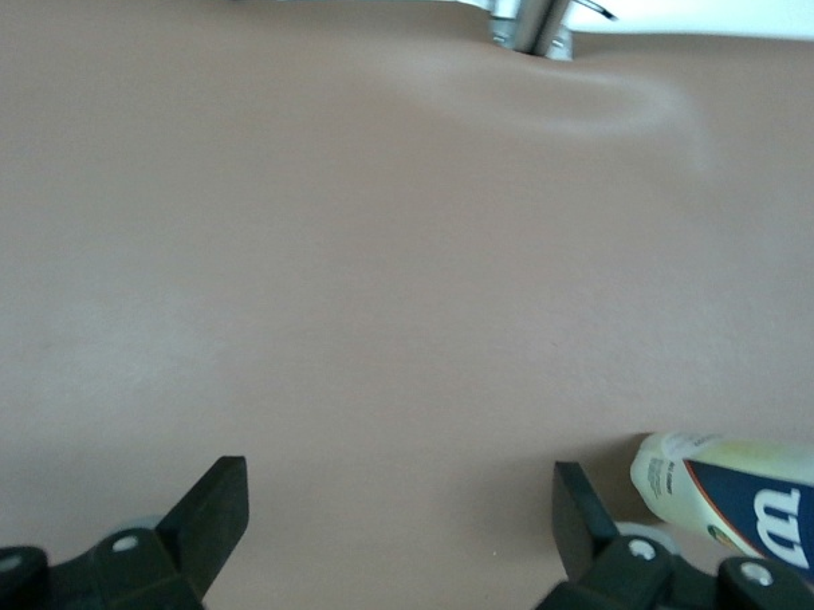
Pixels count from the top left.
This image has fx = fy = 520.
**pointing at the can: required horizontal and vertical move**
Right: 190 mm, down: 55 mm.

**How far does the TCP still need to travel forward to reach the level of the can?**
99 mm.

